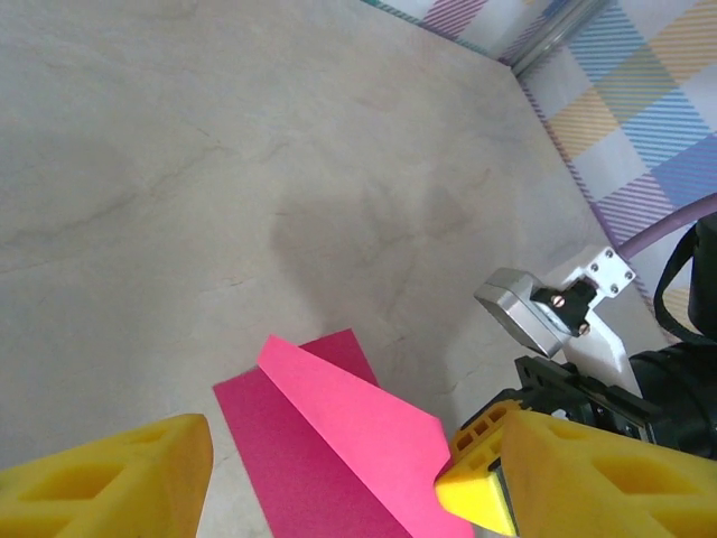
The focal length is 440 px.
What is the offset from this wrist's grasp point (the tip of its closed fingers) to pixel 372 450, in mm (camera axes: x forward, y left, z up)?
(138, -10, -59)

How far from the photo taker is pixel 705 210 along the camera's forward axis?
211 millimetres

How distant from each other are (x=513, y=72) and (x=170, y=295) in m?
0.797

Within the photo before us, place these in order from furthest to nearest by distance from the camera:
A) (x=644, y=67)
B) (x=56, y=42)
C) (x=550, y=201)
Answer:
(x=644, y=67), (x=550, y=201), (x=56, y=42)

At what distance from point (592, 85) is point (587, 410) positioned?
716mm

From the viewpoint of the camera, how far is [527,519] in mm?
83

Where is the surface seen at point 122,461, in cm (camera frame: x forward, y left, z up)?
(7.1, 3.7, -3.1)

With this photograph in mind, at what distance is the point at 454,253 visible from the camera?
405 millimetres

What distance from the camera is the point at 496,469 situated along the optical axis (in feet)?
0.670

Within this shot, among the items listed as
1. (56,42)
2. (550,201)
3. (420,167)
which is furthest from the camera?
(550,201)

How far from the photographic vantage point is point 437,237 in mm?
402

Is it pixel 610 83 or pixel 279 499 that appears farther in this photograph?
pixel 610 83

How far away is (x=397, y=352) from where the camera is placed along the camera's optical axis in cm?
30.9

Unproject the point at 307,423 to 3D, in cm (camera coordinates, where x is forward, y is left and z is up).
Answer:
(24.7, 2.5, -8.6)

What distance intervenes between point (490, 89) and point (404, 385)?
1.748ft

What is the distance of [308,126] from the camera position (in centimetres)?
36.9

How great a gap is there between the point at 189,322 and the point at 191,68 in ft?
0.656

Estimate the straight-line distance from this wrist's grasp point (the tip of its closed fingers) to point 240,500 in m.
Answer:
0.149

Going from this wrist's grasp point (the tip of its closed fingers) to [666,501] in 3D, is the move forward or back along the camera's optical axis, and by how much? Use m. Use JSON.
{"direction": "back", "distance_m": 0.034}

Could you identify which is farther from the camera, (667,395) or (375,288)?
(375,288)

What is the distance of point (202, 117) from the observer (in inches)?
12.10

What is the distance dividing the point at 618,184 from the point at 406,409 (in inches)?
26.39

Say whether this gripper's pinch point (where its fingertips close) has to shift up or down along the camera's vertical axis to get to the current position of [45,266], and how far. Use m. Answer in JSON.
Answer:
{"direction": "up", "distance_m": 0.037}

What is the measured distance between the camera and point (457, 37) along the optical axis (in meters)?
0.713

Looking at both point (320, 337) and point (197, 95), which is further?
point (197, 95)

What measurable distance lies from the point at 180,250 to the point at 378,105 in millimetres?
282

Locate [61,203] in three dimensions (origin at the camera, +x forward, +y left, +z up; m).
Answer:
(0.225, 0.150, 0.035)
